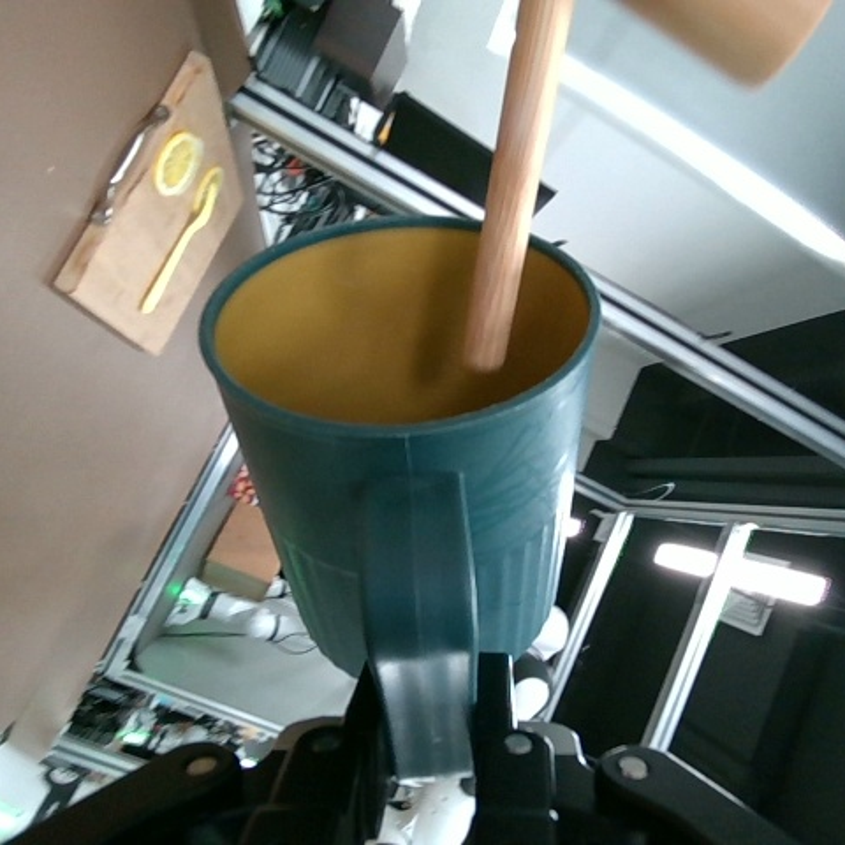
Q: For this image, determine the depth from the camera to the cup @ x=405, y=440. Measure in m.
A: Roughly 0.109 m
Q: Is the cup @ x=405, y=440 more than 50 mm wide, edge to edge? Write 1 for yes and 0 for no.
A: 1
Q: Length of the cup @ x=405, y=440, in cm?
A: Roughly 10.7 cm
